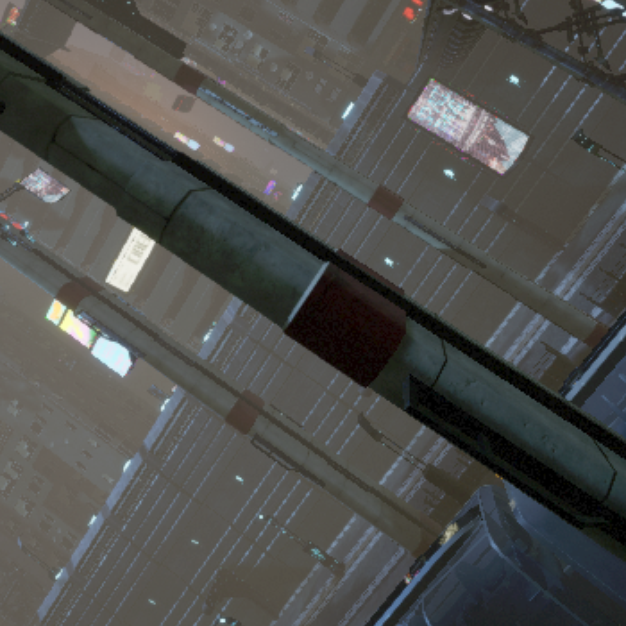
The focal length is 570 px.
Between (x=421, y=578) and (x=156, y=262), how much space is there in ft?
134

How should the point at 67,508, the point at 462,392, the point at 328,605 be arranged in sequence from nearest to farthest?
the point at 462,392, the point at 328,605, the point at 67,508

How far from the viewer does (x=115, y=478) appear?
5846 cm

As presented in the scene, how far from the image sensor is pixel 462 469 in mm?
28216

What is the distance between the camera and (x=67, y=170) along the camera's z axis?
6.49 meters

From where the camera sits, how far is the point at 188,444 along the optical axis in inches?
1564

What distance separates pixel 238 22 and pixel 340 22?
920cm

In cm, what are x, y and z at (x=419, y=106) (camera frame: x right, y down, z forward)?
(593, -1183, 3186)

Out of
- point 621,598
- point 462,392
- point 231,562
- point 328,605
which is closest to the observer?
point 462,392

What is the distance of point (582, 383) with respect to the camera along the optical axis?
11512mm

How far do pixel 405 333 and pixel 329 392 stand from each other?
3140 centimetres

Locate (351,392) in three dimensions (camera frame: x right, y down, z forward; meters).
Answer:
(2.16, 4.67, 37.06)

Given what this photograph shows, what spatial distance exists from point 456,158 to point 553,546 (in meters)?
25.1

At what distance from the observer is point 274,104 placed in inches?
1770

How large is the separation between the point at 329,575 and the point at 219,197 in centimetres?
3427

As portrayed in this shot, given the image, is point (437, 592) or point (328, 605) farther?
point (328, 605)

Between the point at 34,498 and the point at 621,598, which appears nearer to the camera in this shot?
the point at 621,598

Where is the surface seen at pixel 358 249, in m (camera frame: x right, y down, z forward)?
(2.58, -3.99, 34.63)

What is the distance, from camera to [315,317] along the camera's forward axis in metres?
6.38

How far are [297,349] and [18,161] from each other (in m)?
32.3

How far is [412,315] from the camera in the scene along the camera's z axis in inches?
286

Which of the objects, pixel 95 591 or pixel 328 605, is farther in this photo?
pixel 95 591

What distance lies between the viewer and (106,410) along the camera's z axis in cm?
6361
